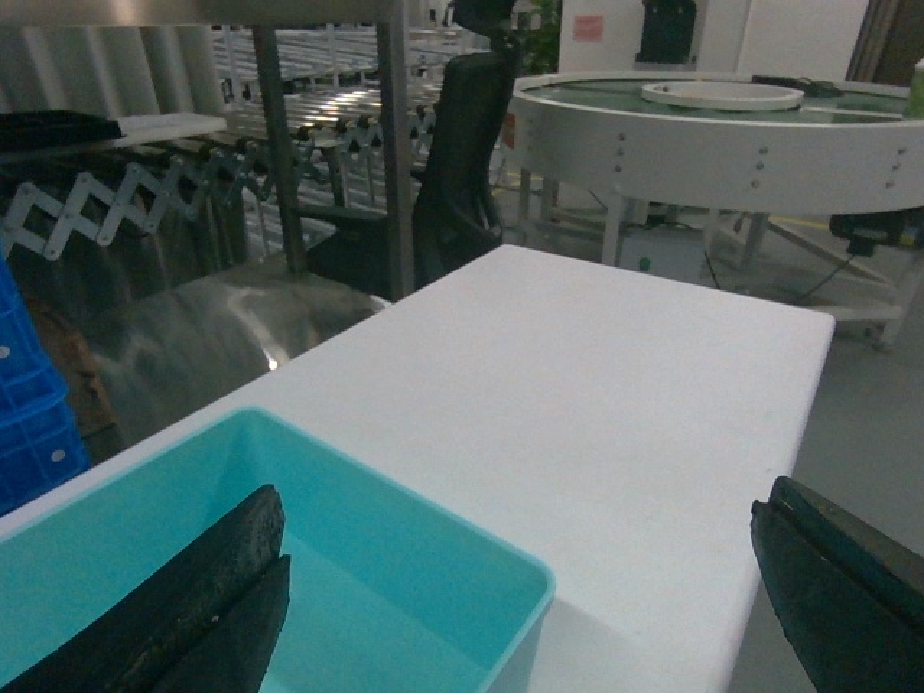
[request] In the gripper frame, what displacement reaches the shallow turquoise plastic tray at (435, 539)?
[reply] Left by 1.2 in / down by 6.5 in / forward by 5.6 in
